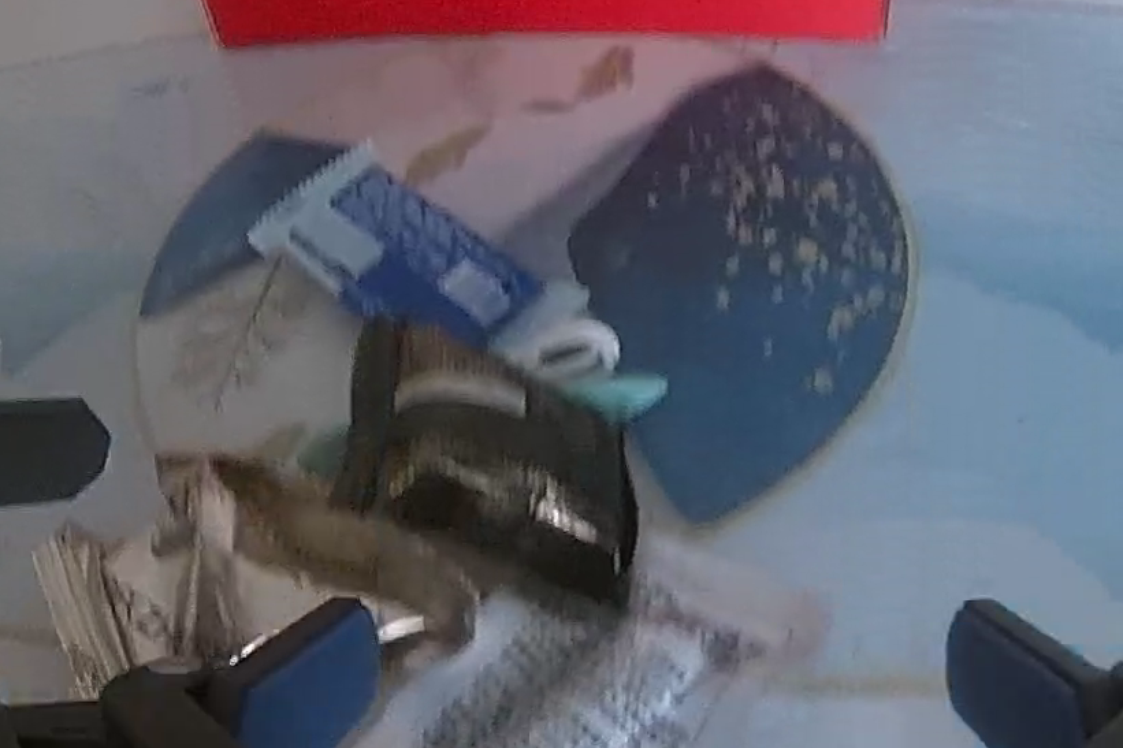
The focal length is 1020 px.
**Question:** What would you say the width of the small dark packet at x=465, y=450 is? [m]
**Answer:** 0.038

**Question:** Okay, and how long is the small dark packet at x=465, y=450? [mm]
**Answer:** 65

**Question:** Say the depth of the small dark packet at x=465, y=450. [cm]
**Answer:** 20.0

